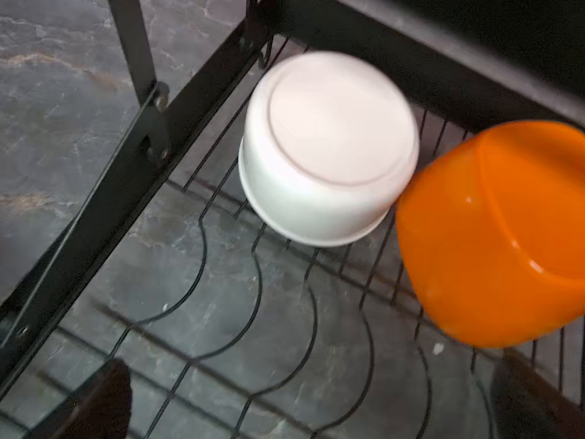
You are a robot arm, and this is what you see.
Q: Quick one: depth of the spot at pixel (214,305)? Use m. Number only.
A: 0.242
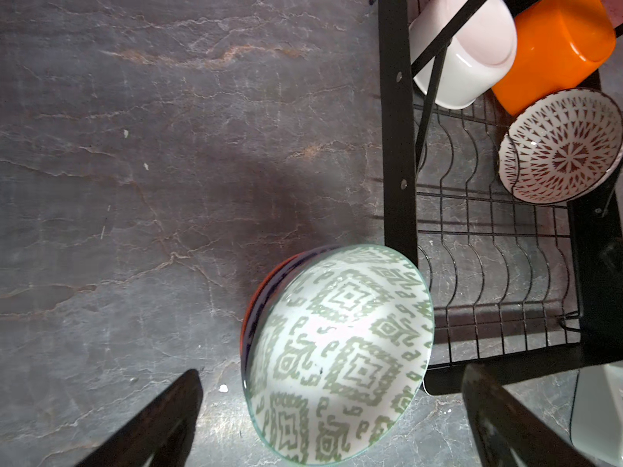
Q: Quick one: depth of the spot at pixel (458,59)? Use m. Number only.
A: 0.231
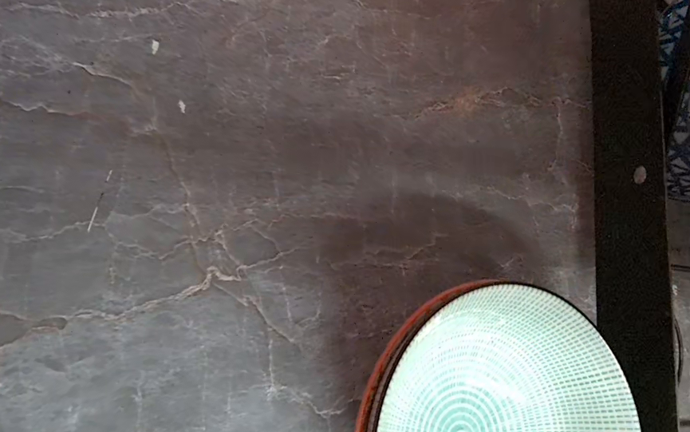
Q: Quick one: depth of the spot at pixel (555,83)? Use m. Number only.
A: 0.303
